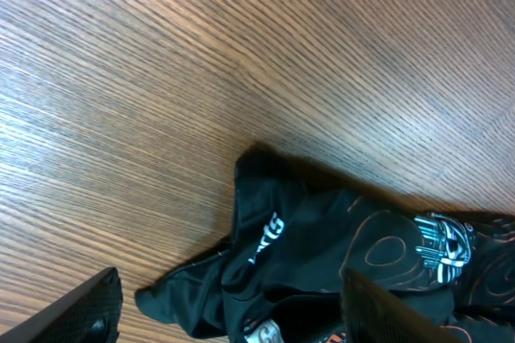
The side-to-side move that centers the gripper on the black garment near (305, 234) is 0.044 m to the right.
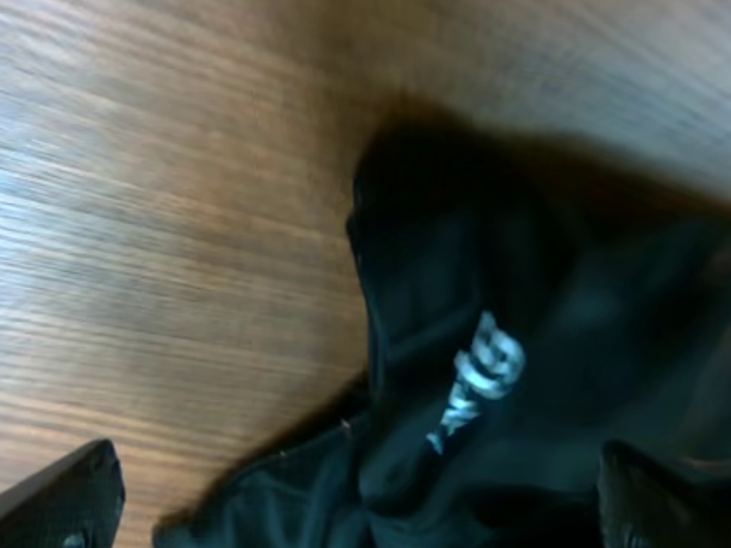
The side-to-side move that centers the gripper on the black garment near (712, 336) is 0.075 m to the right.
